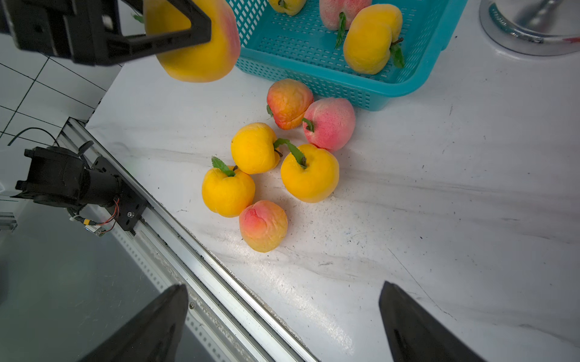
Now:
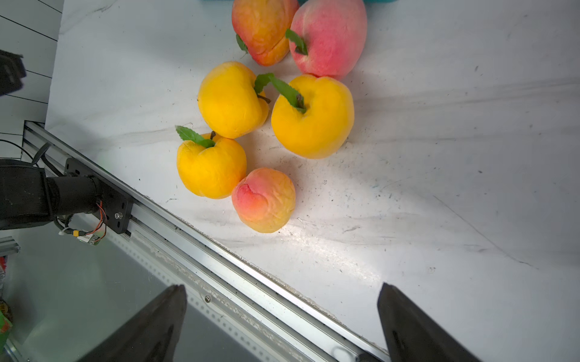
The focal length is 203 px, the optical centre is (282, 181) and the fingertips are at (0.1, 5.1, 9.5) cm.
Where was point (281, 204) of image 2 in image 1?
[276, 230]
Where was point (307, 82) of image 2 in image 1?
[310, 149]
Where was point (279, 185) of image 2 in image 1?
[277, 215]
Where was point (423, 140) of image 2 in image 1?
[385, 206]
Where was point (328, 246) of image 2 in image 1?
[305, 275]
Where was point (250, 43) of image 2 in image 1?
[276, 114]
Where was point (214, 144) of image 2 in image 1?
[234, 175]
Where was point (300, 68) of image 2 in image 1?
[307, 138]
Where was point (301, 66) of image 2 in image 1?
[308, 137]
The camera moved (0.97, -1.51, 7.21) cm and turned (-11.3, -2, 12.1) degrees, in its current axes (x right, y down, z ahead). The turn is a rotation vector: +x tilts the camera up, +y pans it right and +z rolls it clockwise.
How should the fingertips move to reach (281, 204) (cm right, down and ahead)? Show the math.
Match in image 1: (276, 230)
Lens distortion: small, but non-square pixels can throw off triangulation
Depth by eye ≈ 20.6 cm
Right of the camera = (x − centre x) × depth / focal length = (281 − 282) × 20.6 / 203 = -0.1 cm
Down from the camera = (y − centre y) × depth / focal length = (204 − 181) × 20.6 / 203 = 2.3 cm
Offset = (right, down, depth) − fingertips = (-0.1, 2.3, 20.6) − (0.1, 5.1, 9.5) = (-0.2, -2.8, 11.1) cm
Would the fingertips close on that exact spot? no
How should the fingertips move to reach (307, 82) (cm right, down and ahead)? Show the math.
Match in image 1: (310, 149)
Lens distortion: small, but non-square pixels can throw off triangulation
Depth by eye ≈ 18.7 cm
Right of the camera ≈ 2.3 cm
Down from the camera ≈ -8.5 cm
Offset = (right, down, depth) − fingertips = (2.3, -8.5, 18.7) − (0.1, 5.1, 9.5) = (2.2, -13.6, 9.2) cm
Would the fingertips close on that exact spot? no
